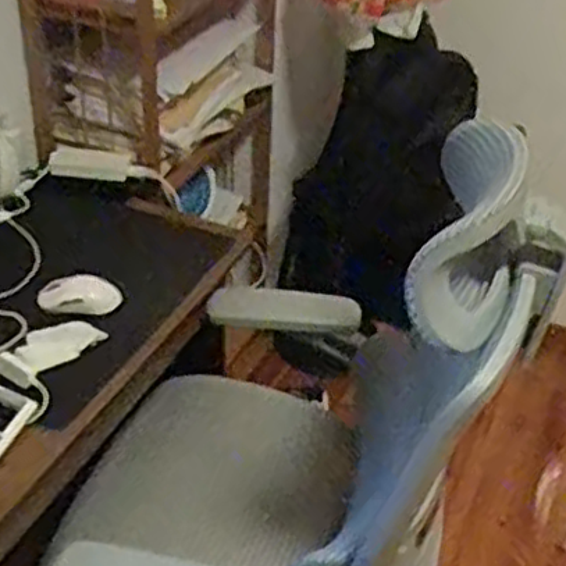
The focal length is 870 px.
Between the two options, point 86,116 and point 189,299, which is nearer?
point 189,299

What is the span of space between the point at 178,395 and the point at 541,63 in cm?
111.7

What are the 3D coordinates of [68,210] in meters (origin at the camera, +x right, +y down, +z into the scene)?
(-0.342, -0.116, 1.422)

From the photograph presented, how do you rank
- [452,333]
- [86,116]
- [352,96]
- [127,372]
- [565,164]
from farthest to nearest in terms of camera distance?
[565,164] > [352,96] > [86,116] > [127,372] > [452,333]

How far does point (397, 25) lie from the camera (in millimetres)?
1620

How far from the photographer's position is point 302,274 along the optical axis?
6.505 feet

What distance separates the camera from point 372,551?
38.81 inches

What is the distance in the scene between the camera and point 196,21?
157.9 cm

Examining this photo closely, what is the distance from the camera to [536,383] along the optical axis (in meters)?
2.050

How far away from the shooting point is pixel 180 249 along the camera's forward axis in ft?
4.584

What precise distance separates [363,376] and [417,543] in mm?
388

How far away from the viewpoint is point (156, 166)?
1.524 metres

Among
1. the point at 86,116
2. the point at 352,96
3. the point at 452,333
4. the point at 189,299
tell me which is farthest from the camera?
the point at 352,96

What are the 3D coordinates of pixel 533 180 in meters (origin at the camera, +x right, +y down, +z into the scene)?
(0.579, -0.238, 1.990)

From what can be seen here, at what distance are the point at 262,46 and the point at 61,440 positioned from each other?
0.989 meters

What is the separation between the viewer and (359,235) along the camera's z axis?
1912 millimetres

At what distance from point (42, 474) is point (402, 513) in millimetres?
428

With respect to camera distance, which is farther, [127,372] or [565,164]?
[565,164]

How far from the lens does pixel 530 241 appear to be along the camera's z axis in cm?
89.3

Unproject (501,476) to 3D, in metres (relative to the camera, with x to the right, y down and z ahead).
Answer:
(0.498, 0.441, 1.977)

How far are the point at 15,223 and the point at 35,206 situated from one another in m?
0.053

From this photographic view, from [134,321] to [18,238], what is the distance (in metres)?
0.268

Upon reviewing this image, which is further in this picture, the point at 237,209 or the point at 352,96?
the point at 237,209
